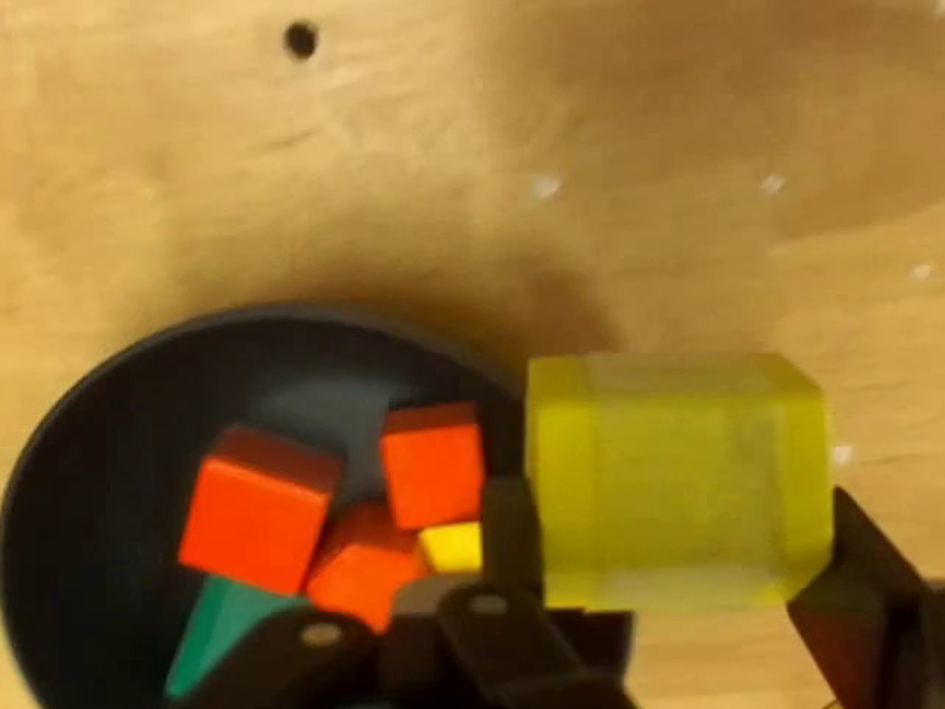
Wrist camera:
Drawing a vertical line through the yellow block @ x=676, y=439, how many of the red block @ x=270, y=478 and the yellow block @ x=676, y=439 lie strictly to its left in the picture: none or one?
one
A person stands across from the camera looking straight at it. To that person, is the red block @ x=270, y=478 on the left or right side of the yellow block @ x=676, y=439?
right
